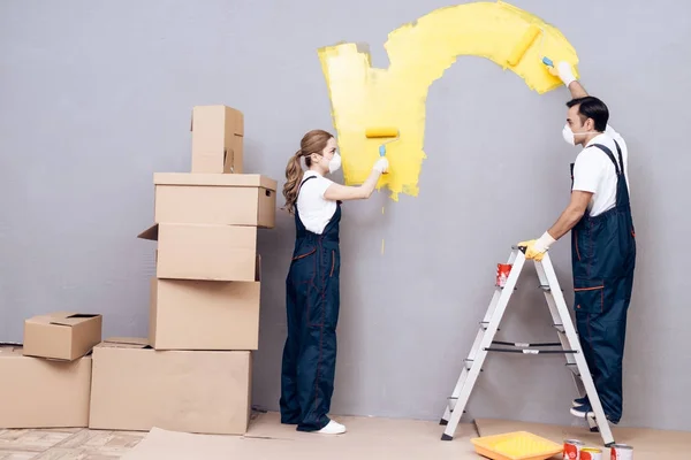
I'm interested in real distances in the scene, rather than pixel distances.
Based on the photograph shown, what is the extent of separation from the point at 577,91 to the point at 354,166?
0.98 m

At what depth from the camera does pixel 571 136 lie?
2711mm

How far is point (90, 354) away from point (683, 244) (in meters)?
2.49

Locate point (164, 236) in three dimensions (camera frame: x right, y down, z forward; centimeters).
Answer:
(-67, 2, 255)

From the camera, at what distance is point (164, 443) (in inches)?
96.7

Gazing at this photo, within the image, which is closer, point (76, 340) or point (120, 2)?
point (76, 340)

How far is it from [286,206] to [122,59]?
41.4 inches

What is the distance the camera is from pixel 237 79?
3061 mm

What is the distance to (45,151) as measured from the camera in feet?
10.3

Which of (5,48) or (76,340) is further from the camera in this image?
(5,48)

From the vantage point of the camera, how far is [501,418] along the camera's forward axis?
9.56 ft

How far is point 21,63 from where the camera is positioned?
3145 mm

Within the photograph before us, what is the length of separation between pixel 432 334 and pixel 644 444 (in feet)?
3.01

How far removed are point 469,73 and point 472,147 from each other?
32 cm

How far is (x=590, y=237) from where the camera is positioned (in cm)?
259

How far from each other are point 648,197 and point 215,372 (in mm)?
1922

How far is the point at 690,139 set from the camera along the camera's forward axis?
2883 mm

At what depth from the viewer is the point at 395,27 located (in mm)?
2992

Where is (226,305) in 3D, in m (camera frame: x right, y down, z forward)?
(-0.46, 0.29, 2.66)

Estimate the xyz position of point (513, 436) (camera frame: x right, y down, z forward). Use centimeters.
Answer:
(63, 77, 257)
